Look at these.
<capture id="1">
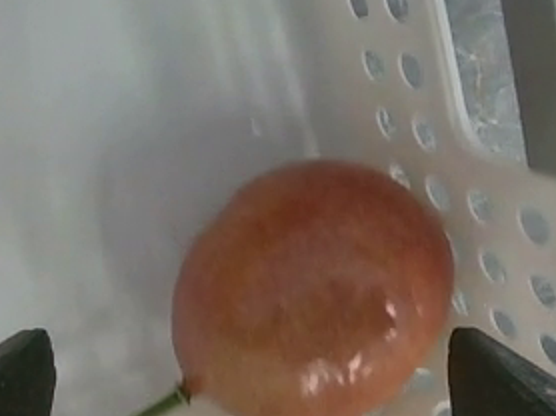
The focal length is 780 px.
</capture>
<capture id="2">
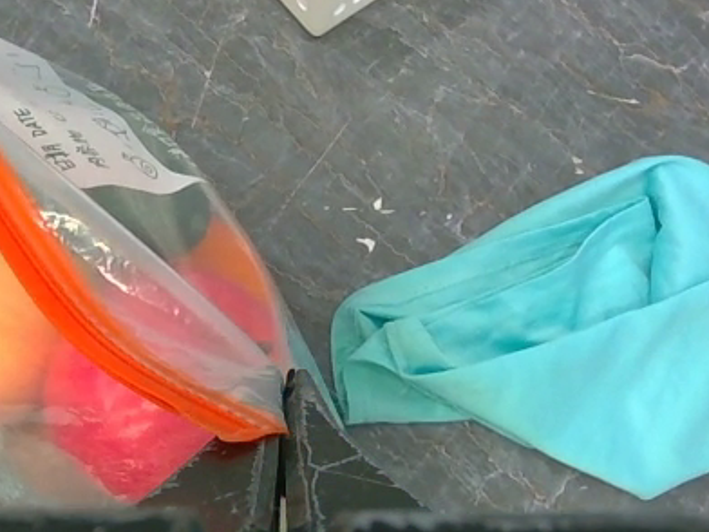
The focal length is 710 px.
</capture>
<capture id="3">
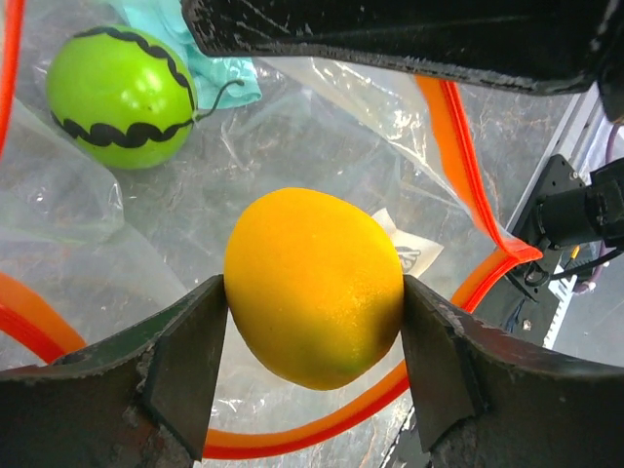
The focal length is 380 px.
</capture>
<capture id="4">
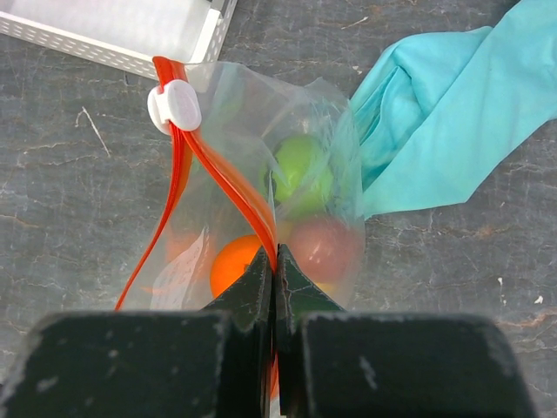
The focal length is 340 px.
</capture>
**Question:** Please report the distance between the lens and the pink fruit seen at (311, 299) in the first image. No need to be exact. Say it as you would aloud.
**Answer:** sixteen centimetres

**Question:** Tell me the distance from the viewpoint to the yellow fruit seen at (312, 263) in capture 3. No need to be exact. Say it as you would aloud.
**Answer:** twelve centimetres

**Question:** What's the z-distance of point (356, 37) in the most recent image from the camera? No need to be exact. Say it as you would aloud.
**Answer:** thirty-nine centimetres

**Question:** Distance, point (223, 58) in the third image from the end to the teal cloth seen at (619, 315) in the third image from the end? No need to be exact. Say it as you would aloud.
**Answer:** twenty-seven centimetres

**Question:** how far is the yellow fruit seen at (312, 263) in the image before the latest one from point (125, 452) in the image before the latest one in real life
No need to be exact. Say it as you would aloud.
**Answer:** seven centimetres

